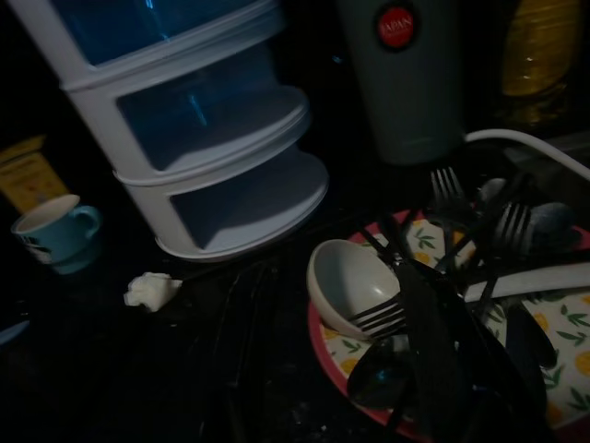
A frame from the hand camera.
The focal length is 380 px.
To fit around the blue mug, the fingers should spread 0.100 m.
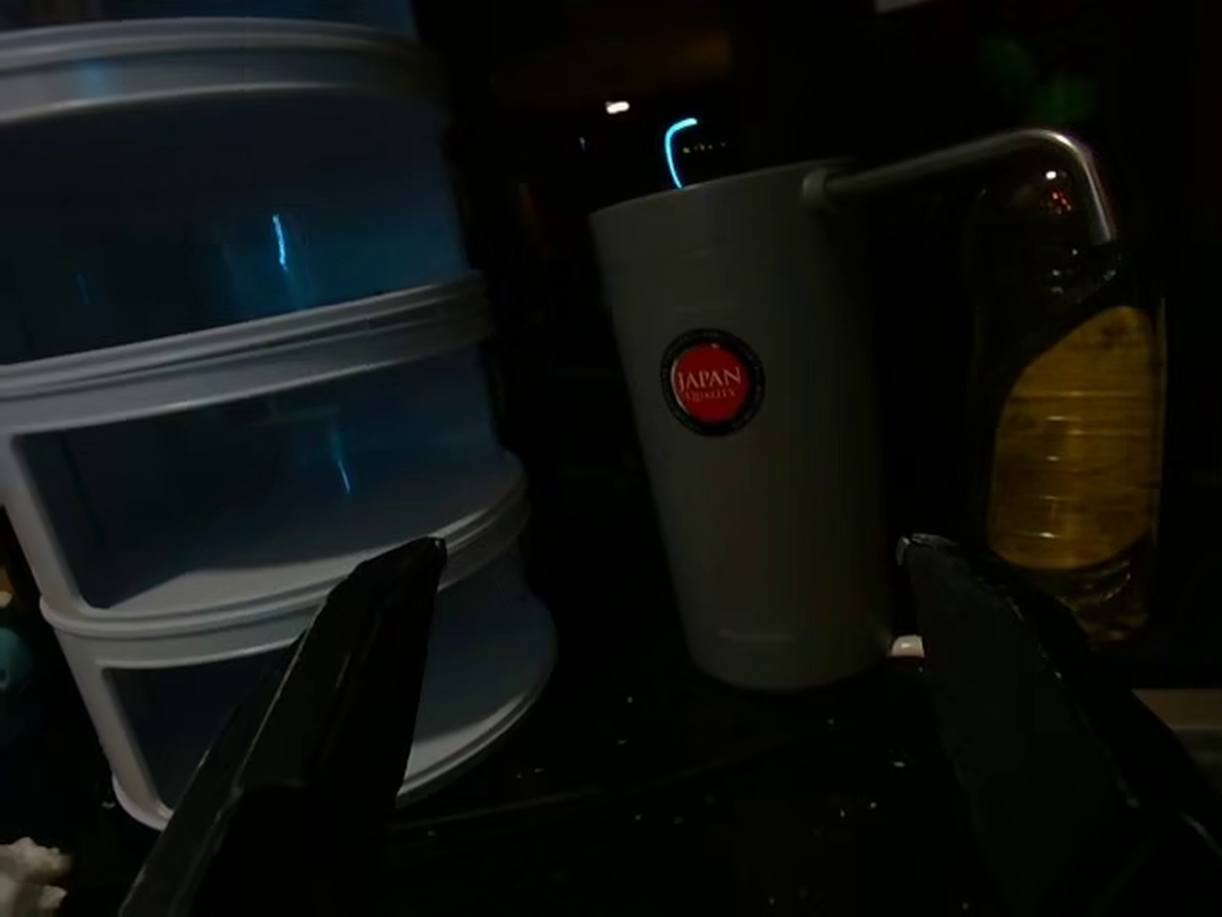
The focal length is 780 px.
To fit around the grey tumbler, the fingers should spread 0.104 m.
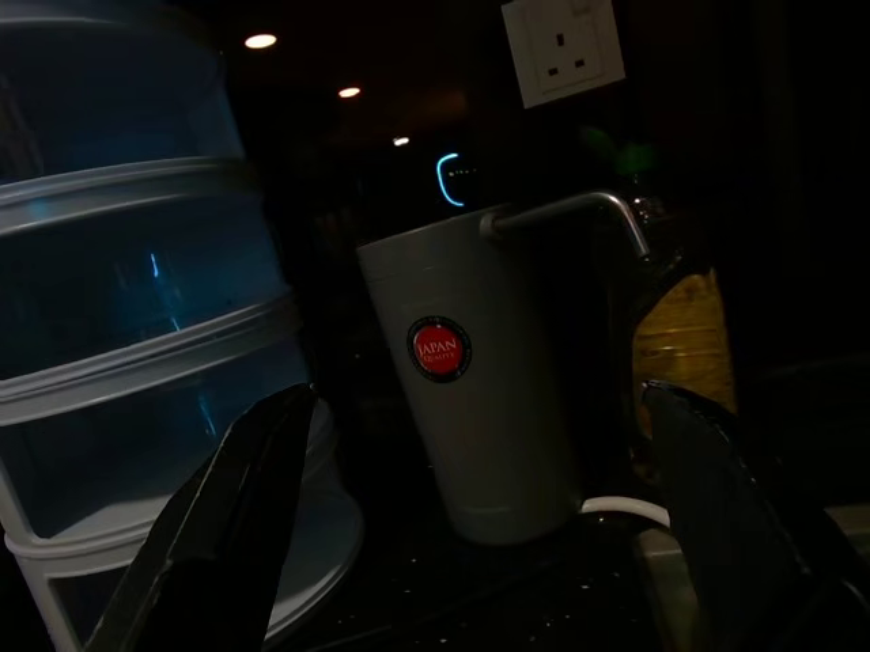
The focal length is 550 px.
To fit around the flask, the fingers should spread 0.104 m.
